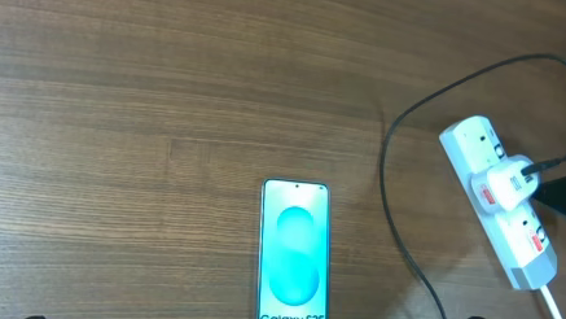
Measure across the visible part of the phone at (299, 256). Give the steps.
Physical size ≈ 7.0 cm
Edge pixels: (259, 255), (328, 258)
Size in the image = √((328 - 259)² + (258 - 255)²) = 69 px
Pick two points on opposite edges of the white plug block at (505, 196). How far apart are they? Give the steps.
Physical size ≈ 20.7 cm
Edge pixels: (467, 119), (548, 281)
Size in the image = √((548 - 467)² + (281 - 119)²) = 181 px
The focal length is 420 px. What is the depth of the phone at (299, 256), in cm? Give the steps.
Depth = focal length × physical size / size in the image = 420 × 7.0 / 69 = 42.6 cm
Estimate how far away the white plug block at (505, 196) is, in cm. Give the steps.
Depth = focal length × physical size / size in the image = 420 × 20.7 / 181 = 48.0 cm
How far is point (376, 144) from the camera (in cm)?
46.7
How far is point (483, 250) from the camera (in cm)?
48.5
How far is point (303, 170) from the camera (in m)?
0.436
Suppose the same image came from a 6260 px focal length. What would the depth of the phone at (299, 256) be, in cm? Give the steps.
Depth = focal length × physical size / size in the image = 6260 × 7.0 / 69 = 635.1 cm
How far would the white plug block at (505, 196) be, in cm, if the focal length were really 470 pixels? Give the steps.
Depth = focal length × physical size / size in the image = 470 × 20.7 / 181 = 53.8 cm
